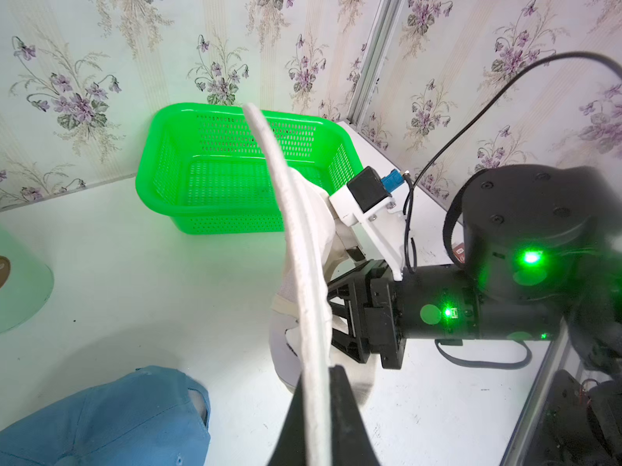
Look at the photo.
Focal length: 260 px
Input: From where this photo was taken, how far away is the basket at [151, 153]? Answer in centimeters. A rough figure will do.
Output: roughly 42 centimeters
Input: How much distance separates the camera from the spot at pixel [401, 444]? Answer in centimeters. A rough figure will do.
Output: roughly 34 centimeters
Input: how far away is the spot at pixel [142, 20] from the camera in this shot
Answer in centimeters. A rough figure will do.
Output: roughly 41 centimeters
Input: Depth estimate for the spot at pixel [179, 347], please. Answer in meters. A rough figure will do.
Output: roughly 0.36 meters
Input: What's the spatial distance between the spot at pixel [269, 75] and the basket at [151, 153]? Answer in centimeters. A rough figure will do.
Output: roughly 32 centimeters
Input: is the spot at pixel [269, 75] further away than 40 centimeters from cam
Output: yes
